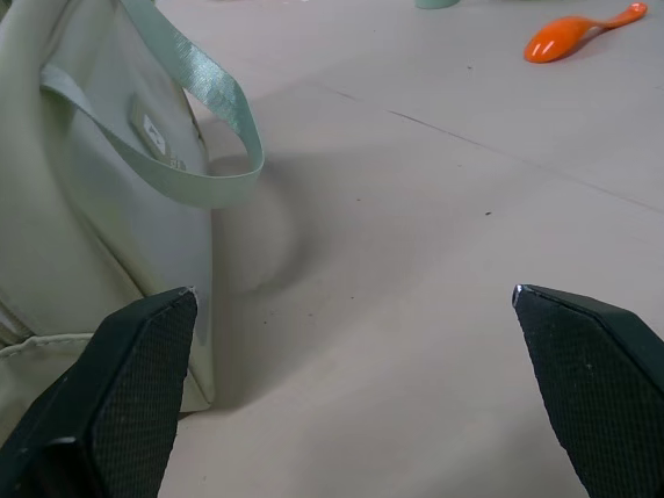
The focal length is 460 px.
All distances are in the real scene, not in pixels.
| Euclidean pixel x=325, y=146–pixel x=23, y=325 | 23.7 cm. |
| pixel x=411, y=211 z-depth | 25.3 cm. |
| pixel x=23, y=325 distance from viewpoint | 11.6 cm. |
| pixel x=325, y=146 depth (from camera) | 32.1 cm. |
| pixel x=47, y=192 z-depth | 11.4 cm. |
| farther object (pixel x=249, y=326 | pixel x=572, y=304) | Pixel x=249, y=326. |
| pixel x=411, y=211 distance from pixel x=249, y=326 | 10.8 cm. |
| depth reading for pixel x=505, y=145 | 28.5 cm. |
